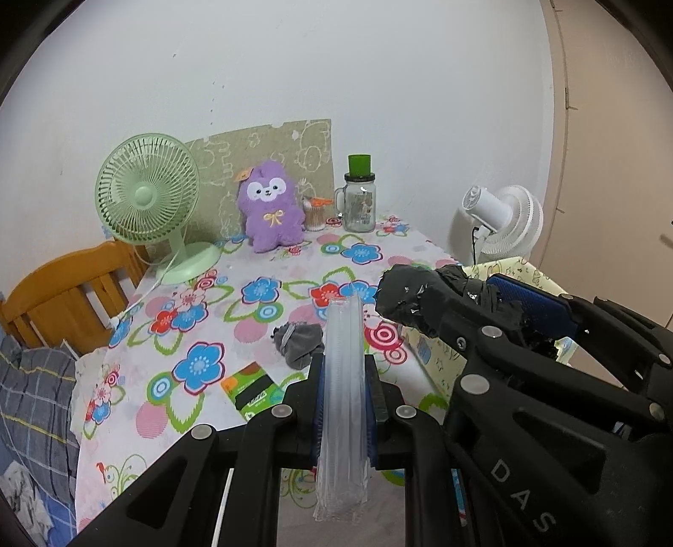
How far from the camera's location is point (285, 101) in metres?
0.544

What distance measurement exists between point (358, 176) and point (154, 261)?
58.8cm

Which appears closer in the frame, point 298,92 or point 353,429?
point 353,429

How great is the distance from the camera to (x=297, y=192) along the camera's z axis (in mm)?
678

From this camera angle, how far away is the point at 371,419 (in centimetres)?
7.4

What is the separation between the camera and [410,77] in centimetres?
58.2

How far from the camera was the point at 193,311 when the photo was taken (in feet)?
1.344

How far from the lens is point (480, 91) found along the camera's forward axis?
64.2 centimetres

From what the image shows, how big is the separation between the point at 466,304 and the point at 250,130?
650 millimetres

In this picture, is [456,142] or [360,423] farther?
[456,142]

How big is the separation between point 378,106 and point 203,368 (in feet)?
2.401

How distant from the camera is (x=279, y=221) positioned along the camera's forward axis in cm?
56.1

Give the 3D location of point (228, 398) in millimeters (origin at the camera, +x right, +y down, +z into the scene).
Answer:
(-129, 146, 266)

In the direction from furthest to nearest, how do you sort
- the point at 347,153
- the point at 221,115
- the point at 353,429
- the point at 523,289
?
the point at 347,153 → the point at 221,115 → the point at 523,289 → the point at 353,429

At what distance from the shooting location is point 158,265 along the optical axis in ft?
1.750

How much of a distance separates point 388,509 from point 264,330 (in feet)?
0.933

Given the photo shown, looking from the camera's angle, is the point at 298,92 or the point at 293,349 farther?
the point at 298,92

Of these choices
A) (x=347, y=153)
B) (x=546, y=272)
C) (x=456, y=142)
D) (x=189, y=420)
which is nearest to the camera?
(x=189, y=420)

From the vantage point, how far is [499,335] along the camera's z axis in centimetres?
6.6

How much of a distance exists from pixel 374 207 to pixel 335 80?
365 millimetres

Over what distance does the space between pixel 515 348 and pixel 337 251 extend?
19.83 inches

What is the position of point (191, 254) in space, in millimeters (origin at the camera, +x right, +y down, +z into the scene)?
(-344, -51, 553)

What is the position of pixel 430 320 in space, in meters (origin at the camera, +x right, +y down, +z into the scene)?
(0.043, 0.021, 0.112)
